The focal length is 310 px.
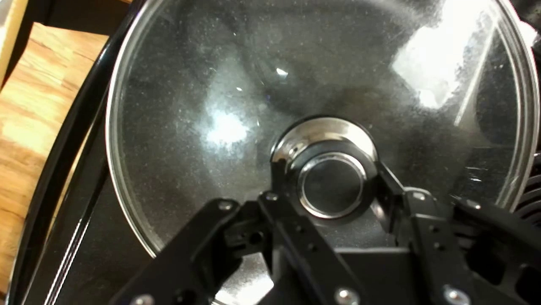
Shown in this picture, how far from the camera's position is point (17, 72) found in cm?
121.0

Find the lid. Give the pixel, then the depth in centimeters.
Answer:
(203, 170), 22.6 centimeters

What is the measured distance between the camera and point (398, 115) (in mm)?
212

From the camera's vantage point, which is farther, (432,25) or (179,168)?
(179,168)

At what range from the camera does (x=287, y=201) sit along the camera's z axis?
0.412 ft

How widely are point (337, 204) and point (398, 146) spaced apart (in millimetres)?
86

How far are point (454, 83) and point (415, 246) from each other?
0.492 ft

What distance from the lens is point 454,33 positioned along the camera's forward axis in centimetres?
19.1

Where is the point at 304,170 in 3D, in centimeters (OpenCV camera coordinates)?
(1.7, 0.8, 15.5)

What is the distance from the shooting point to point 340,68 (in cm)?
20.8

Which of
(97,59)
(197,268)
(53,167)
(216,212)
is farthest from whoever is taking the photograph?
(53,167)

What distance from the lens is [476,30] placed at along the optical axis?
7.42 inches

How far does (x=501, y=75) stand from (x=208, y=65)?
18.8 centimetres

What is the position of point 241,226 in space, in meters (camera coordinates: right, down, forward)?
(-0.011, 0.027, 0.116)

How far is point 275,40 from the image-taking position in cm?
20.7

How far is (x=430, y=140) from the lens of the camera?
21.3 centimetres

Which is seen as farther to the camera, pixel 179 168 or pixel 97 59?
pixel 97 59

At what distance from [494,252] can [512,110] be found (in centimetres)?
13.0
